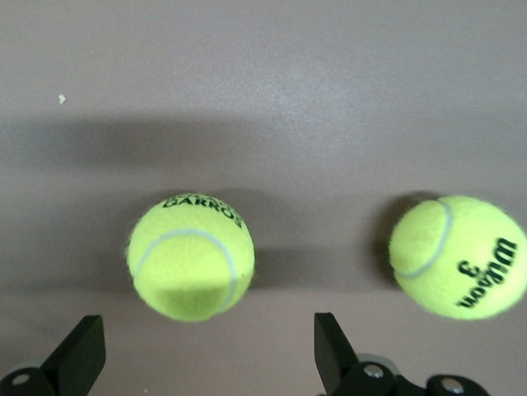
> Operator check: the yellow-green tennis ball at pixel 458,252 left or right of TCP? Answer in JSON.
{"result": "right"}
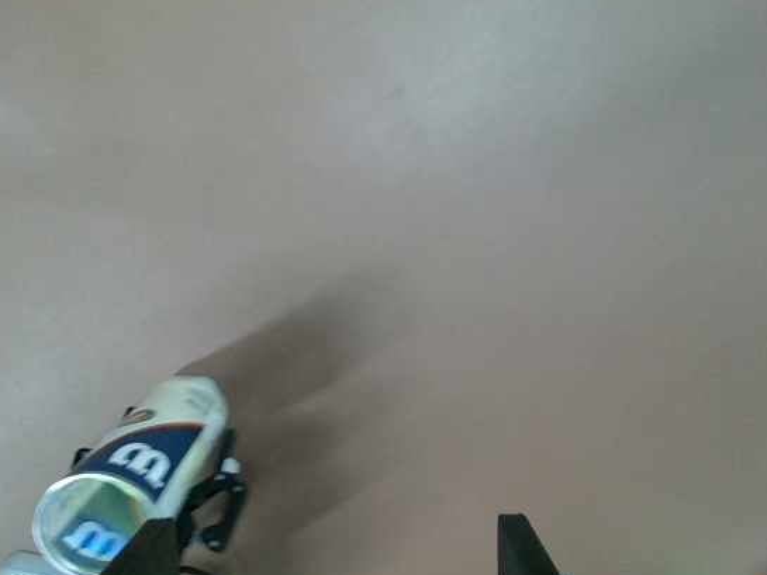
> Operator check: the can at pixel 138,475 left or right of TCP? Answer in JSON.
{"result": "left"}
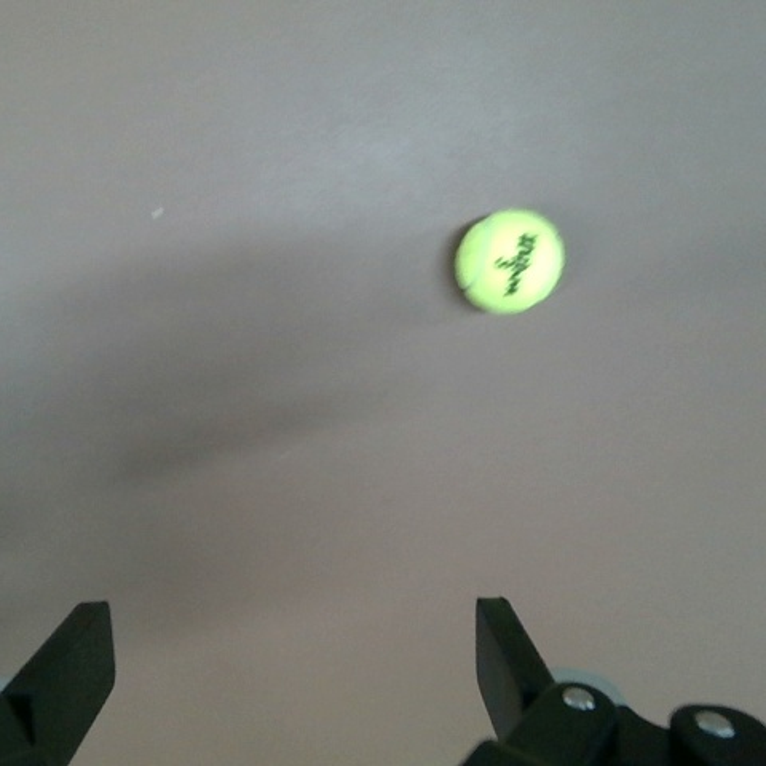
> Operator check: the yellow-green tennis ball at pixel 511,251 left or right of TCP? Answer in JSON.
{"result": "right"}
